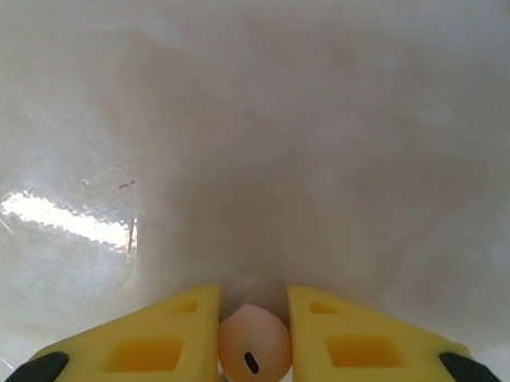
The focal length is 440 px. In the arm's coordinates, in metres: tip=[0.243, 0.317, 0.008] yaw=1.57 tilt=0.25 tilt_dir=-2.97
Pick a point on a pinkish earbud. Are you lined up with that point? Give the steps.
Pinkish earbud: pixel (253, 351)
Spot straight below the gripper: (255, 306)
Gap right in the picture ≈ 0.000 m
Gap up in the picture ≈ -0.006 m
Picture right, in the arm's axes = (cos(yaw), sin(yaw)) = (cos(1.57), sin(1.57)) = (0.001, 1.000)
Picture up, in the arm's axes = (-sin(yaw), cos(yaw)) = (-1.000, 0.001)
Move = gap right * picture right + gap up * picture up = 0.000 * (0.001, 1.000) + (-0.006) * (-1.000, 0.001) = (0.006, 0.000) m
Goal = tip + move = (0.243, 0.317) + (0.006, 0.000) = (0.249, 0.317) m
Distance to move = sqrt(0.006^2 + 0.000^2) = 0.006 m
Lined up (within 0.02 m)? 0.006 < 0.02, so yes
